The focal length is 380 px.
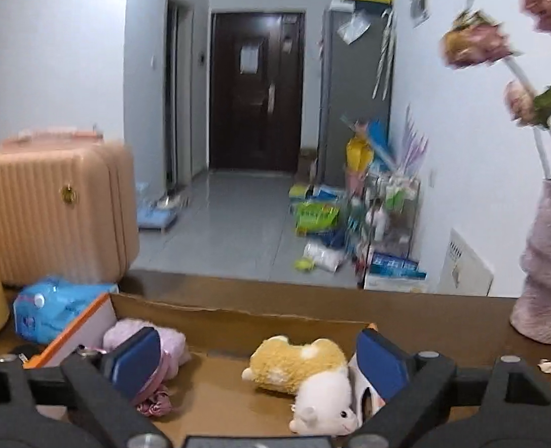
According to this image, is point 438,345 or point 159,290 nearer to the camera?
point 438,345

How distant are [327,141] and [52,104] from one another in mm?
2223

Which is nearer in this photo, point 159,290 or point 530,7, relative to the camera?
point 530,7

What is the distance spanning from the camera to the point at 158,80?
3.134 metres

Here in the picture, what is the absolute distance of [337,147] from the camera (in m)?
2.939

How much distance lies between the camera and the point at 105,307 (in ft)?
1.386

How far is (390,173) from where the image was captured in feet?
6.749

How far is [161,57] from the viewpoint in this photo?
3.098 m

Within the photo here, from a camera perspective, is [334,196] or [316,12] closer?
[334,196]

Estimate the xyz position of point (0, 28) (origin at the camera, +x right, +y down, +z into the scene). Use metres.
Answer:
(-2.361, -1.765, 2.301)

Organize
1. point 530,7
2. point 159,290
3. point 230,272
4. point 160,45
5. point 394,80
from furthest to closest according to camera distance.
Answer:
point 160,45, point 394,80, point 230,272, point 159,290, point 530,7

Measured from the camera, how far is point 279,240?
109.85 inches

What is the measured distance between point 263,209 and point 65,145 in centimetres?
296.8

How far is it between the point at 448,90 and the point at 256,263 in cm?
156.0

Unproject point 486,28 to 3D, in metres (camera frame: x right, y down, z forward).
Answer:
(0.199, -0.186, 0.280)

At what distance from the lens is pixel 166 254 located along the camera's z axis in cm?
249.7

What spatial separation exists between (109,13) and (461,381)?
298.1 centimetres

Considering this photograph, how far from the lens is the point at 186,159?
4074mm

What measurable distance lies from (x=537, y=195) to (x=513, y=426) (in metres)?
1.030

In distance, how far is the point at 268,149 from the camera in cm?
472.2

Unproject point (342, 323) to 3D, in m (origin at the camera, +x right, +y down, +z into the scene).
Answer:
(0.075, 0.109, 0.404)

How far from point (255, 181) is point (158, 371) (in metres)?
4.132

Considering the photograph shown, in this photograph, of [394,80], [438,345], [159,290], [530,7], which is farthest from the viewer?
[394,80]
